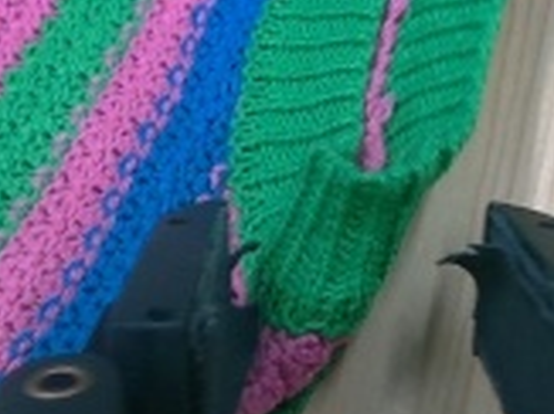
> what is distance of the point at [39, 39] to the camera
1) 6.7 centimeters
2) 14.0 centimeters
2
> What's the camera's distance to the green ribbed cuff at [314, 232]?
1) 20.6 centimeters
2) 10.7 centimeters
3) 76.4 centimeters
4) 39.6 centimeters
2
> Checking: how far is the point at [130, 83] from my camera right now?
1) 13.4 centimeters
2) 9.4 centimeters
3) 19.1 centimeters
4) 6.6 centimeters
1
> farther from camera: the point at [514, 358] or the point at [90, 22]?
1) the point at [514, 358]
2) the point at [90, 22]
2
